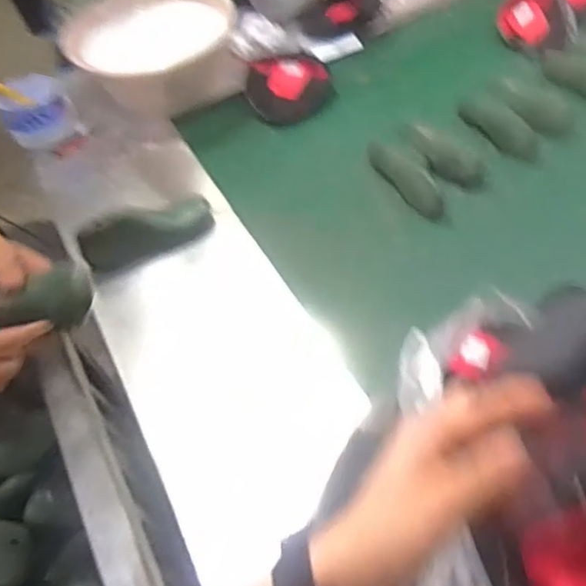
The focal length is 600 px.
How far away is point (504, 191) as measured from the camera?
3.128 feet

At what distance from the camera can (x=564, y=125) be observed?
0.99m

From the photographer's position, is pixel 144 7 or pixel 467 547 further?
pixel 144 7

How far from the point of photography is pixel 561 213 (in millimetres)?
937

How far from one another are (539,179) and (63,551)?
0.87 meters

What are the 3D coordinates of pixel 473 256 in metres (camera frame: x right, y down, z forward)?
(0.276, -0.058, 0.883)

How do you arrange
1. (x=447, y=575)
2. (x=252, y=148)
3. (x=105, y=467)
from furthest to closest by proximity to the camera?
(x=252, y=148) → (x=105, y=467) → (x=447, y=575)

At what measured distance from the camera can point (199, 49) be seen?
1.16m

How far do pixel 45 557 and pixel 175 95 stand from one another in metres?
0.74

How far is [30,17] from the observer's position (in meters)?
2.01

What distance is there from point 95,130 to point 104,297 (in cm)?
39.1

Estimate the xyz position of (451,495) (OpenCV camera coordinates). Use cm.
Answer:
(8.5, 10.2, 32.5)

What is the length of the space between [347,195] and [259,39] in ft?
1.60

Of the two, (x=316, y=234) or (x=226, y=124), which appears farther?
(x=226, y=124)

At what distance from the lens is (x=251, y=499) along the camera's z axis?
0.99 metres

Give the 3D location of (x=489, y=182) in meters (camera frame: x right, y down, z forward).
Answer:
(0.336, -0.188, 0.965)

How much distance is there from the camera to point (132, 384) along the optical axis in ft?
3.25

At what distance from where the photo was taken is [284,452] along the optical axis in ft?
3.27

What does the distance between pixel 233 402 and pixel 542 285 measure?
506mm

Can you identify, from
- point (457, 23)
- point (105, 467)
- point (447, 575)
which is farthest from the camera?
point (457, 23)

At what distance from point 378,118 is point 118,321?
56.5 centimetres

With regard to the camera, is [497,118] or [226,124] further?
[226,124]

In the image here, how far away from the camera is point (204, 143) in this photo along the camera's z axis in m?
1.11
